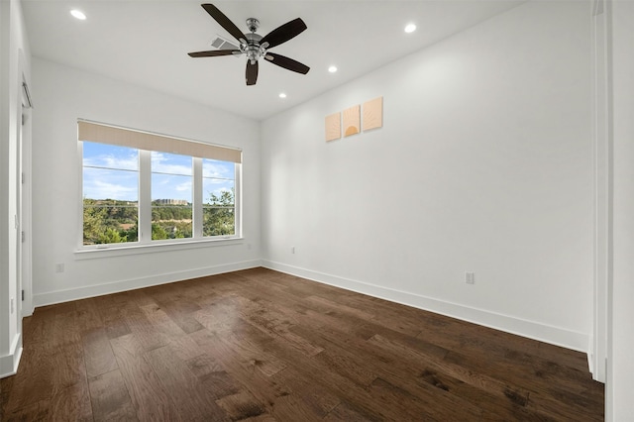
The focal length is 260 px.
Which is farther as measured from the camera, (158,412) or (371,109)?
(371,109)

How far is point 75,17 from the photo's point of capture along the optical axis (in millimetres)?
2516

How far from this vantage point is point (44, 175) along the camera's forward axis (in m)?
3.21

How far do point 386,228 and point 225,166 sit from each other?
133 inches

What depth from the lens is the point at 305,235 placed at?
179 inches

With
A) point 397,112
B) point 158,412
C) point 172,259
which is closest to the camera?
point 158,412

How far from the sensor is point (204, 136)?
15.2 feet

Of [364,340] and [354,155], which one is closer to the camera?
[364,340]

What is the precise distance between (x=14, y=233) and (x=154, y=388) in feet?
5.50

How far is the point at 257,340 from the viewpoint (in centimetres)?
234

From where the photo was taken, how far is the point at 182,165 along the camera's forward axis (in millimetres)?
4516

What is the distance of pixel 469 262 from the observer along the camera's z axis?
8.94 feet

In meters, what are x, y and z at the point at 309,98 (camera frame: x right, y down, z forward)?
(-0.13, -1.91, 4.40)

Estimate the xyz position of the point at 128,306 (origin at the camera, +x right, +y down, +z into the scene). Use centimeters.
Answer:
(-230, 117, 316)

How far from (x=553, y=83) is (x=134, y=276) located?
5.48m

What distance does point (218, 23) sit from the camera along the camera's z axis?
7.91 feet

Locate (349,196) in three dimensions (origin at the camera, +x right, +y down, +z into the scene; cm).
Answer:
(48, -21, 384)

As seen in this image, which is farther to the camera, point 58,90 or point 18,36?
point 58,90

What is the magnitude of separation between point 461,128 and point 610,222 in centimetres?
216

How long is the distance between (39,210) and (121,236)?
938 millimetres

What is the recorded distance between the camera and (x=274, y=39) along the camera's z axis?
8.11 feet

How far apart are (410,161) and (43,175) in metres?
4.54

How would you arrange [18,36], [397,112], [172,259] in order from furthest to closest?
[172,259] → [397,112] → [18,36]
